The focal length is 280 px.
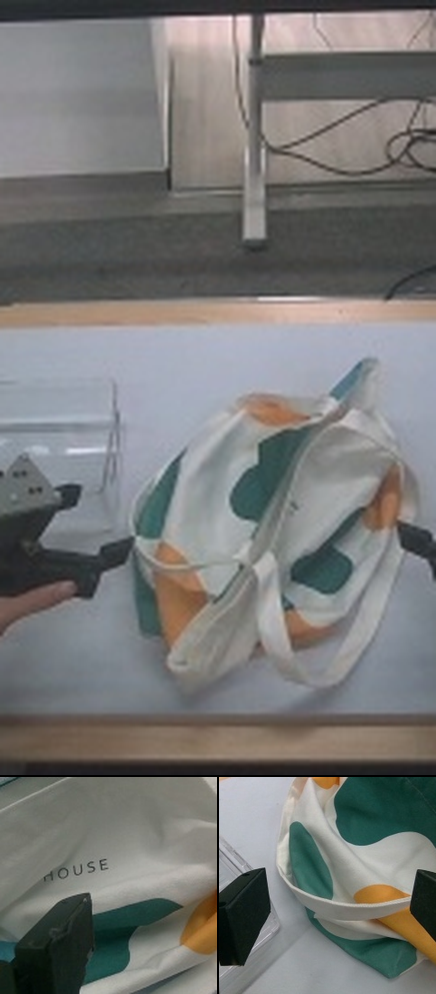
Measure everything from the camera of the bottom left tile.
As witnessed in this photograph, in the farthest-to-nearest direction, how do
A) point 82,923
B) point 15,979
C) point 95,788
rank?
1. point 95,788
2. point 82,923
3. point 15,979

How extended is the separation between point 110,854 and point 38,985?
6.17 inches

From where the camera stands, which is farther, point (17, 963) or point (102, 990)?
point (102, 990)

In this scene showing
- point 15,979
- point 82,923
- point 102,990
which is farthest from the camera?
point 102,990

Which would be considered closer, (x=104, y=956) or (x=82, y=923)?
(x=82, y=923)

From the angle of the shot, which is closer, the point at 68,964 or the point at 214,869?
the point at 68,964

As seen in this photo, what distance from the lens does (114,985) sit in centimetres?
17.3

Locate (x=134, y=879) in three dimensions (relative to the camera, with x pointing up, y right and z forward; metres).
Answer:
(0.004, 0.019, 0.194)

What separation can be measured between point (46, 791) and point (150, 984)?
144mm

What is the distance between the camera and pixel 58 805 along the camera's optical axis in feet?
0.63

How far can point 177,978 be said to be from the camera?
0.600 feet

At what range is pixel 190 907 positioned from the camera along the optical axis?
0.650 feet

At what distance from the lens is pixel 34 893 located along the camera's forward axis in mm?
225

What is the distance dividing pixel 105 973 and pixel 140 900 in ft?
0.19

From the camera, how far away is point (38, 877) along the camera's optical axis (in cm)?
21.5

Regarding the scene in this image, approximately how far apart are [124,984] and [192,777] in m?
0.14

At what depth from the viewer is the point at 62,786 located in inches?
7.30

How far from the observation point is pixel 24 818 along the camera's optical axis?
0.19m

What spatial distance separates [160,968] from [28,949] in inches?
4.69

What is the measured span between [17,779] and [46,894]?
0.275 ft

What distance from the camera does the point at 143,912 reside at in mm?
192

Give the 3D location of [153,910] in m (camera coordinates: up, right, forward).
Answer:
(-0.017, 0.031, 0.189)

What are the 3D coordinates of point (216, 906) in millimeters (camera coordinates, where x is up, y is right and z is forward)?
(-15, 79, 191)
